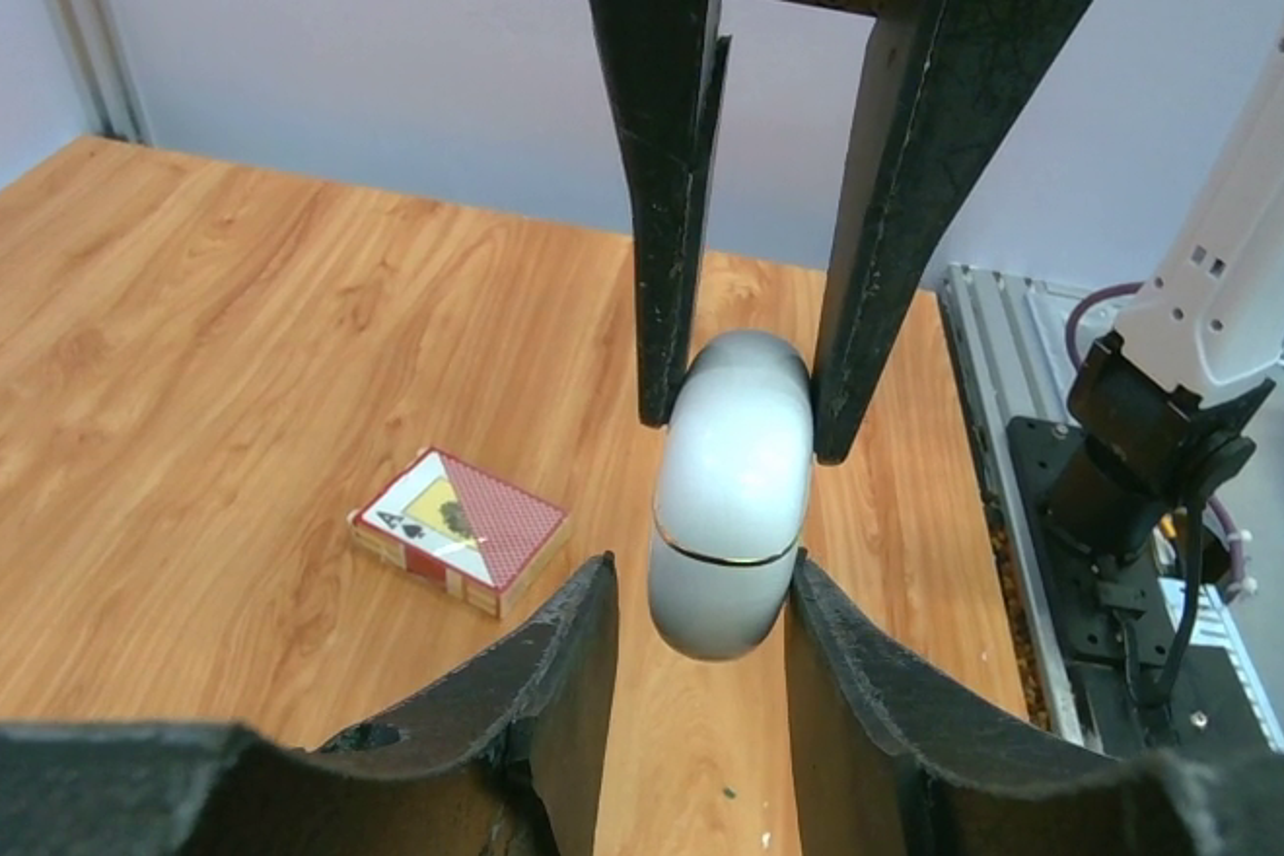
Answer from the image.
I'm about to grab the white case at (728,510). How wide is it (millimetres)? Maybe 21 millimetres.
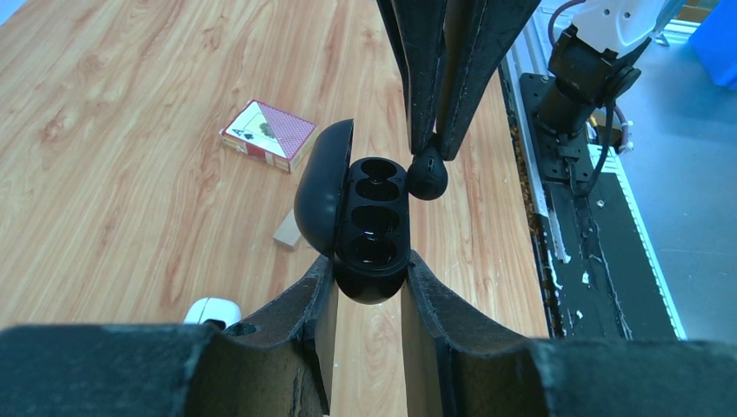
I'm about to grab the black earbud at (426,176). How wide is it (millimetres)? Maybe 14 millimetres.
